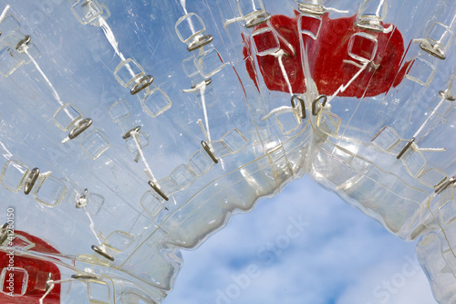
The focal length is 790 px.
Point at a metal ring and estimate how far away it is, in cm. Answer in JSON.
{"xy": [370, 26], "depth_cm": 145.8}
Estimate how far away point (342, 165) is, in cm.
158.3
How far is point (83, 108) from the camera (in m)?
1.40
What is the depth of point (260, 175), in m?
1.55
